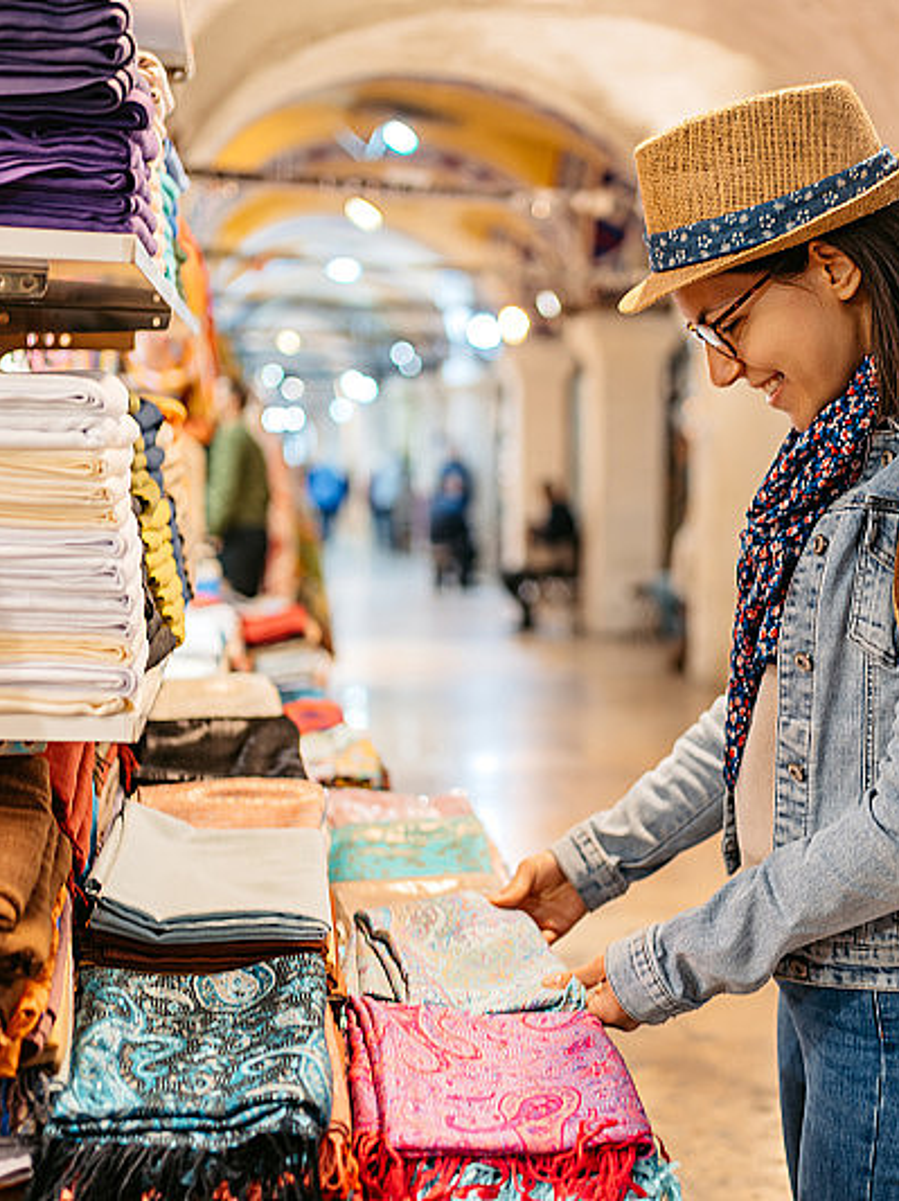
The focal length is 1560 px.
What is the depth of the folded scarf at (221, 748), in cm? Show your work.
Opposite edges: (135, 752), (299, 745)
Physical span ≈ 35.4 cm
Span in the image = sqrt((299 - 135)^2 + (752 - 745)^2) = 164 px
Distance from the camera = focal length * physical span / span in the image = 1560 * 35.4 / 164 = 336.7 cm
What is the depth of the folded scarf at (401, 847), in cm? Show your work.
Opposite edges: (328, 853), (490, 843)
Physical span ≈ 31.9 cm
Span in the image = sqrt((490 - 328)^2 + (853 - 843)^2) = 162 px
Distance from the camera = focal length * physical span / span in the image = 1560 * 31.9 / 162 = 307.2 cm
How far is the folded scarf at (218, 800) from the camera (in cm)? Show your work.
Opposite edges: (133, 801), (325, 801)
Physical span ≈ 35.1 cm
Span in the image = 325 - 133 = 192 px
Distance from the camera = focal length * physical span / span in the image = 1560 * 35.1 / 192 = 285.2 cm
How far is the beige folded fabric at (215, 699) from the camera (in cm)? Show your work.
Opposite edges: (152, 706), (282, 703)
Physical span ≈ 30.8 cm
Span in the image = sqrt((282 - 152)^2 + (706 - 703)^2) = 130 px
Distance from the camera = focal length * physical span / span in the image = 1560 * 30.8 / 130 = 369.6 cm
